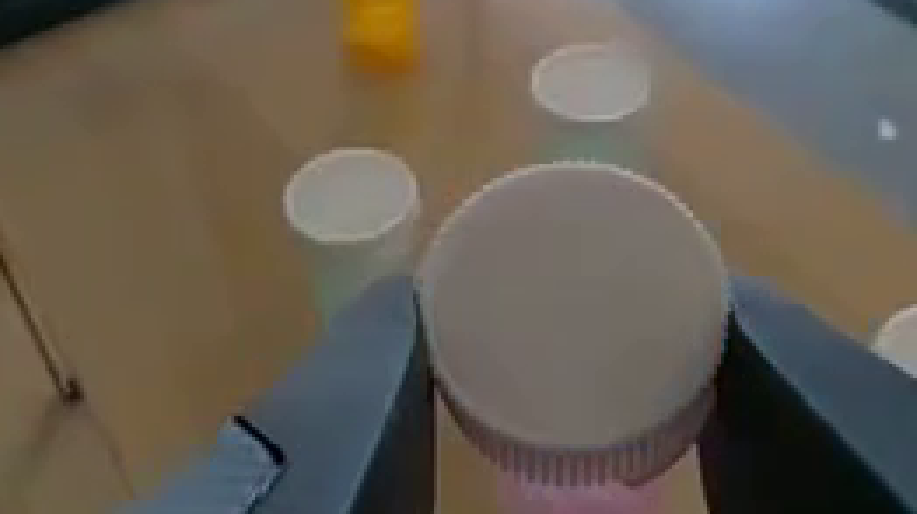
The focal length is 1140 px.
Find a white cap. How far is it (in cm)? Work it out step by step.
Pixel: (568, 277)
Endpoints: (574, 166), (574, 484)
Span in pixels = 484 - 166 = 318 px
True span ~ 2.7 cm
Depth = focal length * true span / span in pixels = 1140 * 2.7 / 318 = 9.7 cm
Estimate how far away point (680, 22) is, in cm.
192.9
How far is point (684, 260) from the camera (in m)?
0.094
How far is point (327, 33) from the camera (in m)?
0.363
